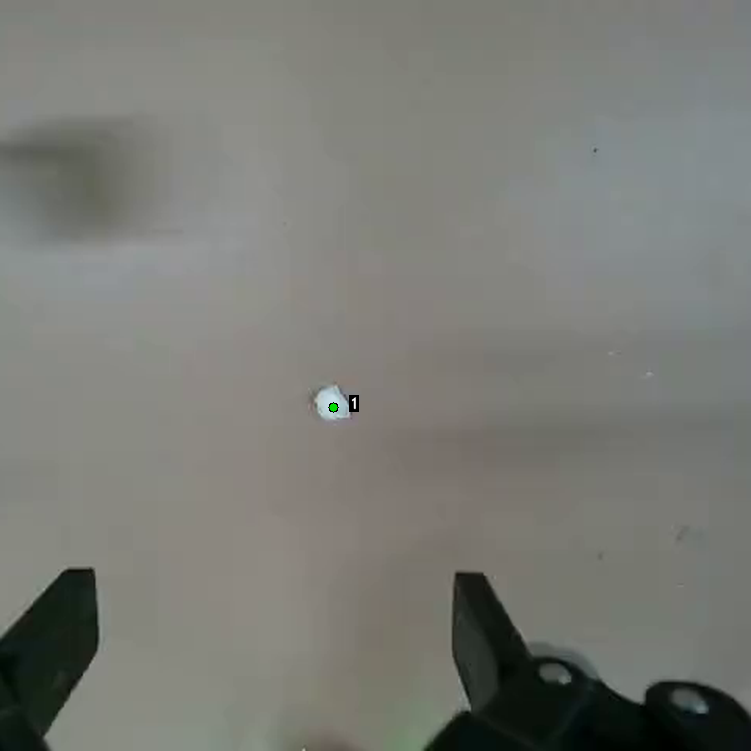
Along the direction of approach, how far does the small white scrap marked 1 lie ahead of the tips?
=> 0.448 m
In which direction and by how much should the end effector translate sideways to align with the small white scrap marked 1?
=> 0.023 m to the right
